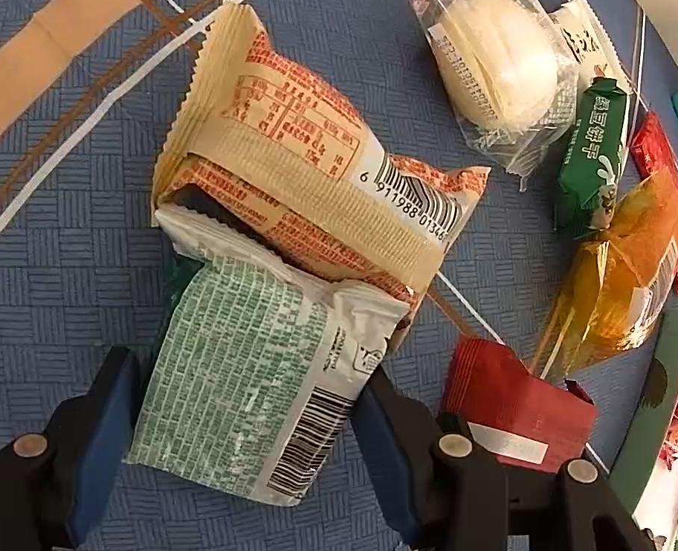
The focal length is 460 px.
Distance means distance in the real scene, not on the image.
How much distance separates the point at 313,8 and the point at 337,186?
0.294ft

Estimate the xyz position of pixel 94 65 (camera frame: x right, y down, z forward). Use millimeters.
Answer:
(-75, -67, 118)

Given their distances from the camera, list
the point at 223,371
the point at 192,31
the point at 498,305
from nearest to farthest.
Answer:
the point at 223,371
the point at 192,31
the point at 498,305

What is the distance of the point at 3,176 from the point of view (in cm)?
10.5

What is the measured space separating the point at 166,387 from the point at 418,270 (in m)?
0.07

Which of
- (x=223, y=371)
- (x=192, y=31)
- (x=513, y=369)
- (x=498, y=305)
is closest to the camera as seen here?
(x=223, y=371)

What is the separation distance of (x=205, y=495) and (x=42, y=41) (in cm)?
15.6

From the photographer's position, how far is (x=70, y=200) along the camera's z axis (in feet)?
0.38

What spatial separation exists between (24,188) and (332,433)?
0.11 metres

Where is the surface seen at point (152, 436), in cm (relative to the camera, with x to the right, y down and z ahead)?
(-4.5, 4.1, 10.3)

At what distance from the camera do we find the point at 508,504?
7.5cm

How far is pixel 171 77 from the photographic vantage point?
5.10 inches

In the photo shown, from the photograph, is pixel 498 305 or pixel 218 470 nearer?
pixel 218 470

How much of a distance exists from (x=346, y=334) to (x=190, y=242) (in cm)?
4.2

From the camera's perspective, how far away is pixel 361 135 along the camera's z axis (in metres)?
0.12

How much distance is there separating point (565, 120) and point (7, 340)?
21.3 centimetres

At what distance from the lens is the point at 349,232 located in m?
0.12

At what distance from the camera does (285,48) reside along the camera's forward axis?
148 mm

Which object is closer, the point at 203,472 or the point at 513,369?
the point at 203,472

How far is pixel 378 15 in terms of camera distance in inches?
6.59

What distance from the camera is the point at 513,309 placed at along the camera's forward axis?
0.604ft

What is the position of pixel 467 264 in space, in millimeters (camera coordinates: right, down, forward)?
(51, -4, 174)
